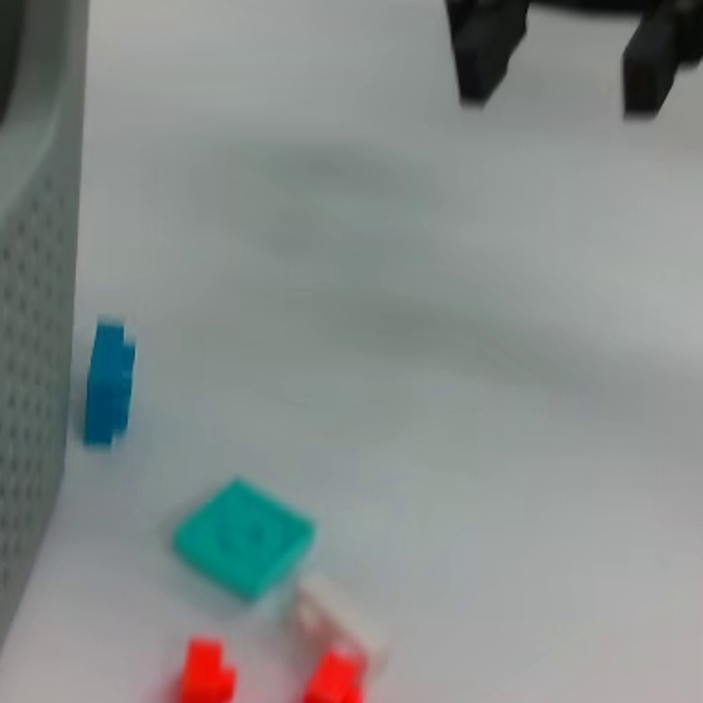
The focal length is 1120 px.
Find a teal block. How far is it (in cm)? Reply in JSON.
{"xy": [246, 541], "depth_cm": 33.9}
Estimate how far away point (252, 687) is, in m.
0.313
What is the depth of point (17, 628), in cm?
32.1
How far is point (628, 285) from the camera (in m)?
0.500
